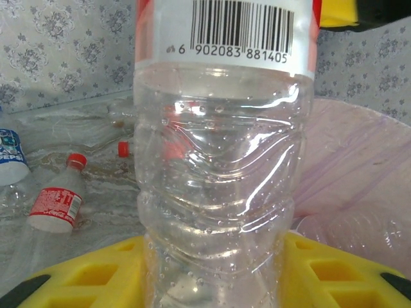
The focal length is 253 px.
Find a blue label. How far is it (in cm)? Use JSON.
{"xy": [13, 163], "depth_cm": 39.2}
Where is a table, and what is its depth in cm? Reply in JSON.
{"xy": [102, 176], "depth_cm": 47.3}
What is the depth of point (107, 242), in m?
0.401
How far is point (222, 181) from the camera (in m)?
0.075
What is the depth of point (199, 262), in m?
0.070
